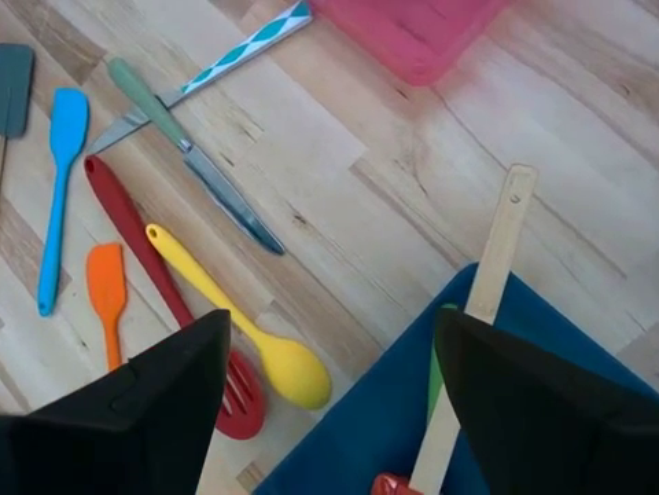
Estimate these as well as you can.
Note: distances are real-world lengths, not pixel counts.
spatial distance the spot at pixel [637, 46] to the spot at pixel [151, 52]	0.356 meters
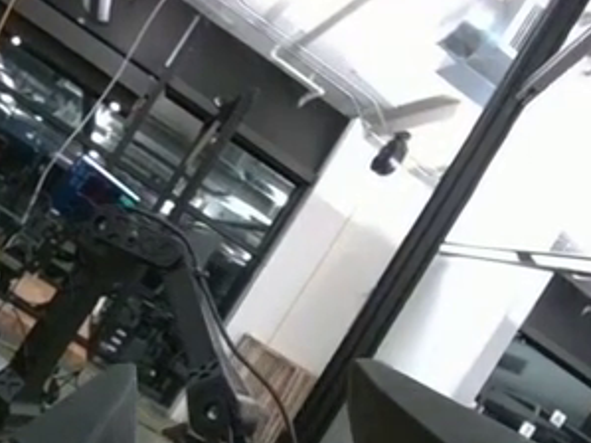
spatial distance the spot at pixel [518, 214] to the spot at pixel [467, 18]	1.385 meters
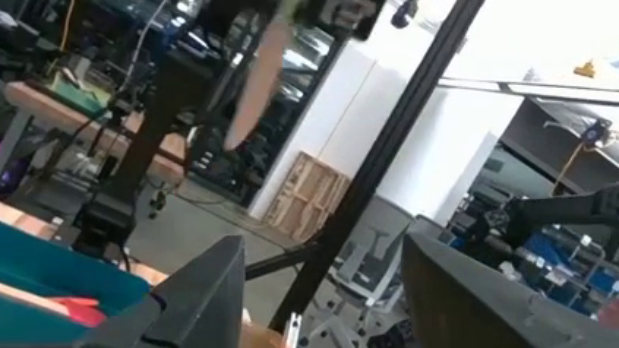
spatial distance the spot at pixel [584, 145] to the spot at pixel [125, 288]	5.654 meters
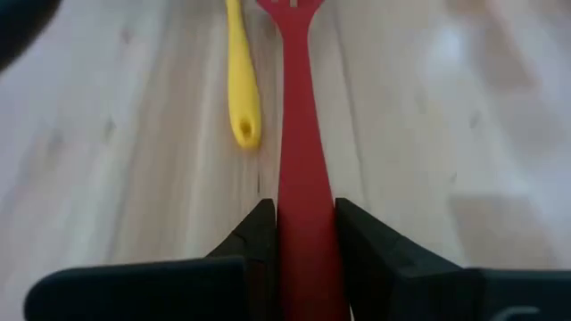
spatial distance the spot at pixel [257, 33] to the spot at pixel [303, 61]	0.079 meters
